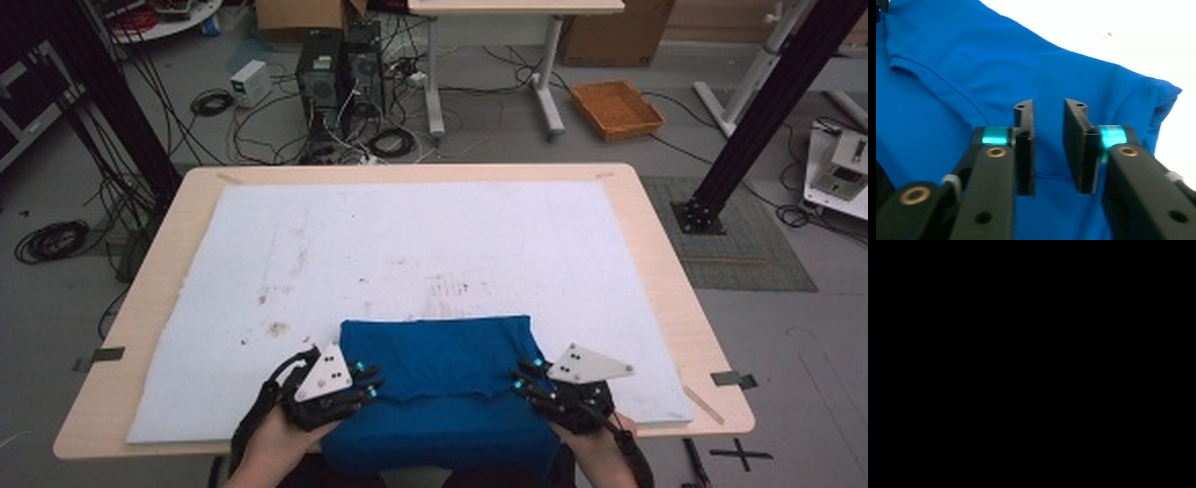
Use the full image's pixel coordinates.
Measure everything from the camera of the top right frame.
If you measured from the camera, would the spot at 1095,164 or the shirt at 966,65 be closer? Of the spot at 1095,164 and the shirt at 966,65, the one in front from the camera's view is the spot at 1095,164.
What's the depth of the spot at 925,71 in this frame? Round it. Judging by eye, the spot at 925,71 is 19 cm from the camera.
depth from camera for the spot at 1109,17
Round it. The distance between the lens and the spot at 1109,17 is 28 cm.
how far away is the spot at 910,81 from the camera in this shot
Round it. The depth at the spot at 910,81 is 19 cm.
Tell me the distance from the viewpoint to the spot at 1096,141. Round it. The spot at 1096,141 lies at roughly 8 cm from the camera.
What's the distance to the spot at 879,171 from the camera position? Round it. From where the picture was taken, the spot at 879,171 is about 28 cm away.
